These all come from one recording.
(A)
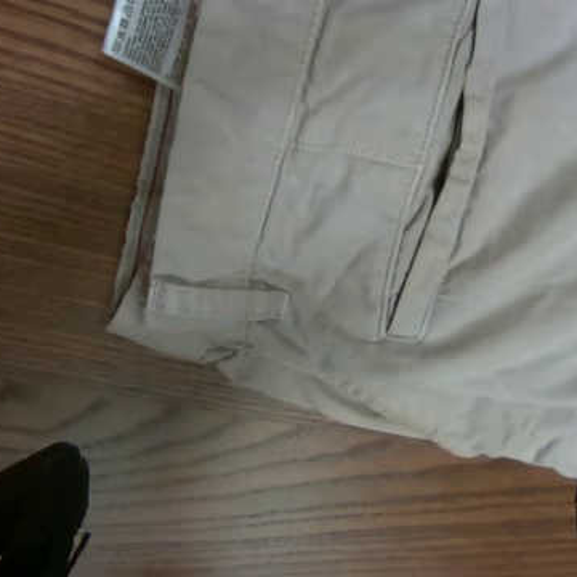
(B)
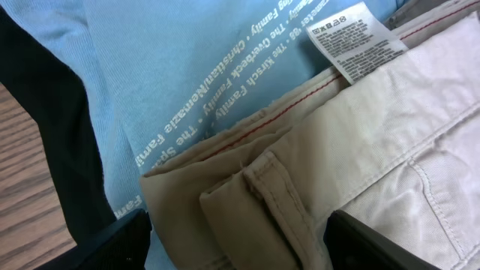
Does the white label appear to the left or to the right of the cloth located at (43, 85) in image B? Right
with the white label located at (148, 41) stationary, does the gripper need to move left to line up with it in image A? Yes
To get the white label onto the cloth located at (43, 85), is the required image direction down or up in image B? Down
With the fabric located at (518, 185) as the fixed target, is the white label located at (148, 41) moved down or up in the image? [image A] Down
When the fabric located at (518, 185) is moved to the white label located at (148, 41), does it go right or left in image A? Left
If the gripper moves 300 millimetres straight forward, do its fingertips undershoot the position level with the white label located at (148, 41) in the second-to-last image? No
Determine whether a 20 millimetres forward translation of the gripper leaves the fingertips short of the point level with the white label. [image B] Yes
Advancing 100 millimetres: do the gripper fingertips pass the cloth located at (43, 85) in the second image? Yes
